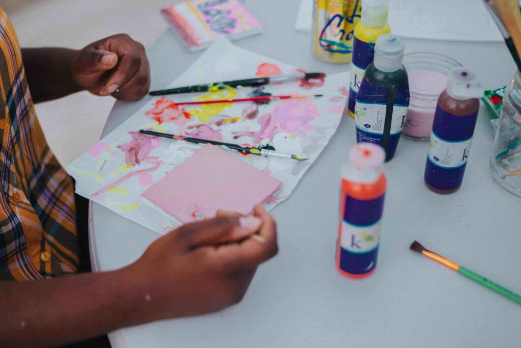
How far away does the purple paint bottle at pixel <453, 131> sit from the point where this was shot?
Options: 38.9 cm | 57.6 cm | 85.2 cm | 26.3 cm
85.2 cm
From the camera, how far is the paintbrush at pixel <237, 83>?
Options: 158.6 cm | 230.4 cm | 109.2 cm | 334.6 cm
109.2 cm
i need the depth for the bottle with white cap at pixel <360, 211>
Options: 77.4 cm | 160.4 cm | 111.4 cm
77.4 cm
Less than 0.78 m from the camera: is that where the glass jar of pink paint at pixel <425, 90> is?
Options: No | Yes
No
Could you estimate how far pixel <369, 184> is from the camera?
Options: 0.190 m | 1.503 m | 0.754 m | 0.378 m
0.754 m
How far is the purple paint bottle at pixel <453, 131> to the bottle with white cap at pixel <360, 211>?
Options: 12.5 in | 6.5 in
6.5 in
